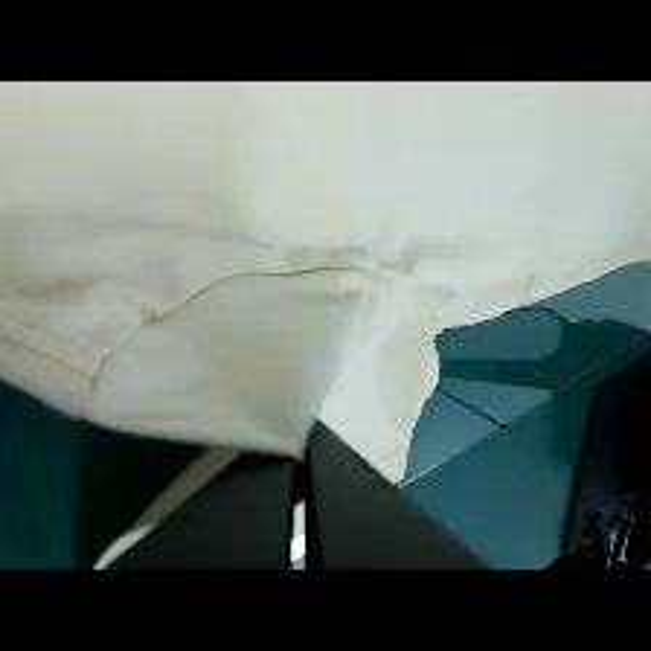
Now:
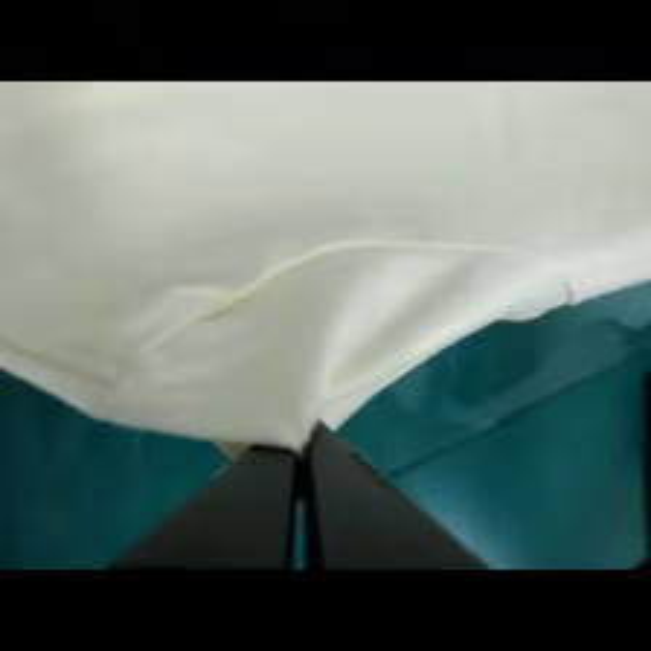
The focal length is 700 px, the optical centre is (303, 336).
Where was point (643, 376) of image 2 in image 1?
[598, 393]
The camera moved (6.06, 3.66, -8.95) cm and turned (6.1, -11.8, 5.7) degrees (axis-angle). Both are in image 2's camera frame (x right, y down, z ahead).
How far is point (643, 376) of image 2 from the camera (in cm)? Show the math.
In image 1: (598, 393)
Lens distortion: small
With the camera's turn undone = (598, 393) rotated by (-6.1, 11.8, -5.7) degrees = (801, 439)
Parallax in x = 801 - 643 = 158 px
Pixels from centre = 801 - 303 = 498 px
Depth = (focal length × move right - pixels from centre × move ahead) / parallax = (700 × 6.06 - 498 × (-8.95)) / 158 = (4242 - (-4457.1)) / 158 = 8699.1 / 158 = 55.1 cm
